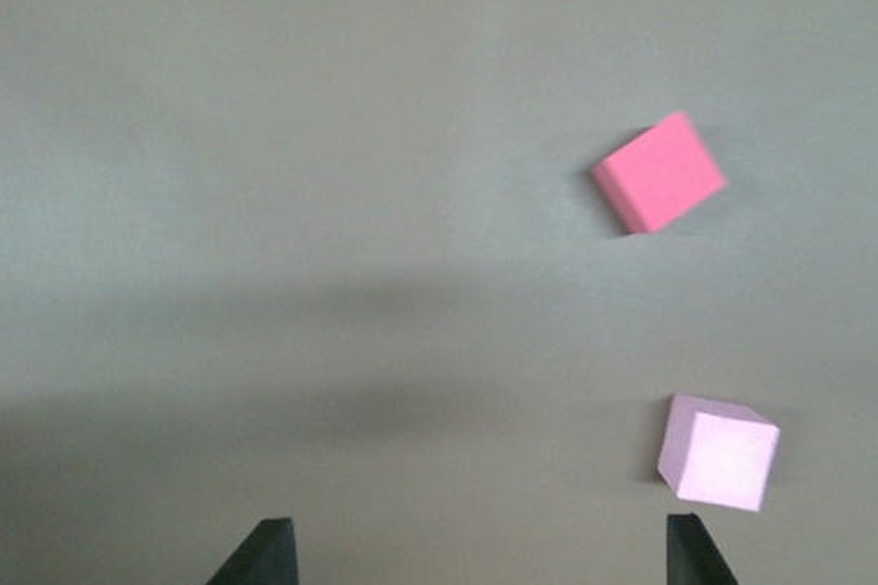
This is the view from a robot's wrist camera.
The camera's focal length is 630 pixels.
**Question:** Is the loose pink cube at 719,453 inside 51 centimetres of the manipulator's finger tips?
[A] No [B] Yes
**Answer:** [B]

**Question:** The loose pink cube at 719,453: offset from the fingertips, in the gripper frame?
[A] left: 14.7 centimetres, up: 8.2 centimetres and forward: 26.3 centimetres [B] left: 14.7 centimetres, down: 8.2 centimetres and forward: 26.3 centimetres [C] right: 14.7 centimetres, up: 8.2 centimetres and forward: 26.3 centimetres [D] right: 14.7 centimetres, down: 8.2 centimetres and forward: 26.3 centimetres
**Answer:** [D]

